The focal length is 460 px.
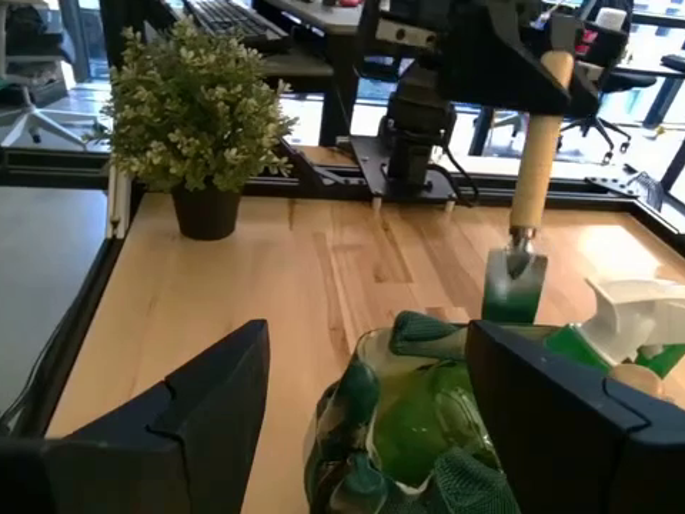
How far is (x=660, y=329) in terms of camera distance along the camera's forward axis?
204mm

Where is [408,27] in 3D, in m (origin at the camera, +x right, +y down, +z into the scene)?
(0.039, -0.134, 0.271)

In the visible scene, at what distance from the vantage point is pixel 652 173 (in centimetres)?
322.1

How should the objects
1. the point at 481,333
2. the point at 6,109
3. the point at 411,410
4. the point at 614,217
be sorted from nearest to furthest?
1. the point at 481,333
2. the point at 411,410
3. the point at 614,217
4. the point at 6,109

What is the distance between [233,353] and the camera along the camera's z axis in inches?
3.35

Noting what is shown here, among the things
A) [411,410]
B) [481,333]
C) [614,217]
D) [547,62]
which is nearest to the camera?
[481,333]

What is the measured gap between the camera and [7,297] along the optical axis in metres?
0.413

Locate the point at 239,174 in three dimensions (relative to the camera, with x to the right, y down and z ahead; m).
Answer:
(-0.099, -0.078, 0.440)

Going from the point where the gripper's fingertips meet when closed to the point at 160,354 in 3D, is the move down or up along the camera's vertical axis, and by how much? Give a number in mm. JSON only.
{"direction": "down", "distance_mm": 63}

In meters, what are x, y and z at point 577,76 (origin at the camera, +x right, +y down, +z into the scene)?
(0.121, -0.093, 0.240)

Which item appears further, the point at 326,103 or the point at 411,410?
the point at 326,103

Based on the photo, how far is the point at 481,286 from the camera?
0.521m

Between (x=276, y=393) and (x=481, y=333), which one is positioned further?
(x=276, y=393)

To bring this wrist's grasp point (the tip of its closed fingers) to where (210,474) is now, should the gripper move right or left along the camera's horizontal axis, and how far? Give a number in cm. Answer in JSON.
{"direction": "left", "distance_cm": 2.8}

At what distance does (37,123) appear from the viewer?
240.2 cm

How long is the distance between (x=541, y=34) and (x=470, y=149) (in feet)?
8.799

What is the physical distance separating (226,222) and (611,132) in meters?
3.909

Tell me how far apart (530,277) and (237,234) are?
36.5 centimetres

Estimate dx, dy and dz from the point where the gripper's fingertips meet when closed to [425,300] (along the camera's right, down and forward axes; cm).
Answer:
(7.9, 2.7, 37.8)

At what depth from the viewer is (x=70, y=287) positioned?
1.427 feet

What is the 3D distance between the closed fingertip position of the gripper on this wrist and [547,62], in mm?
199

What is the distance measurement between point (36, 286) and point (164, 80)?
228 mm

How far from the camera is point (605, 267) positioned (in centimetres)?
58.7

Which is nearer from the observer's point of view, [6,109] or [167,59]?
[167,59]

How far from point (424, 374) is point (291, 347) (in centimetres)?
21.4

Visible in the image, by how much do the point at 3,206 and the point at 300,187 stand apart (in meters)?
0.353

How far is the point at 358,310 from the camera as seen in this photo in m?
0.460
